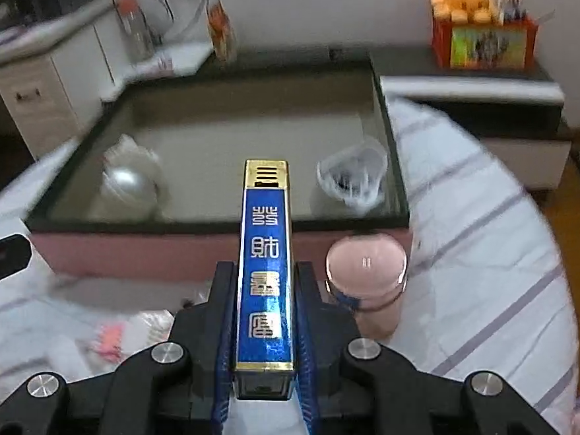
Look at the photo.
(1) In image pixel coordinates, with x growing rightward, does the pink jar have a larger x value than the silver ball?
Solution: Yes
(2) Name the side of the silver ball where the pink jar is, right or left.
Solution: Right
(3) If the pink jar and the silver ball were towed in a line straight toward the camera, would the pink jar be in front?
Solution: Yes
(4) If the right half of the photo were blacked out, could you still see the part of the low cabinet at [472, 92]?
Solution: No
